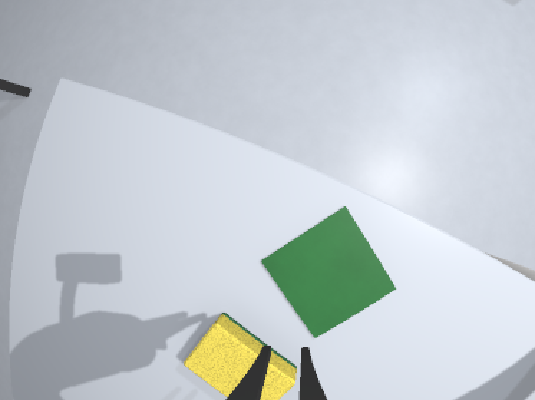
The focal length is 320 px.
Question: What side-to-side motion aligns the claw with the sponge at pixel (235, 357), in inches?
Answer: left 2 inches

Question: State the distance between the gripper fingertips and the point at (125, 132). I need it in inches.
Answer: around 12 inches

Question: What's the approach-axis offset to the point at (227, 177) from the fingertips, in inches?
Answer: around 6 inches

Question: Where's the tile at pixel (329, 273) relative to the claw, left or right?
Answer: right

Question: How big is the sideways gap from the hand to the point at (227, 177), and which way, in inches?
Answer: left 3 inches

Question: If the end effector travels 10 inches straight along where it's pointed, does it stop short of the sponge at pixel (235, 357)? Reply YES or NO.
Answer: NO

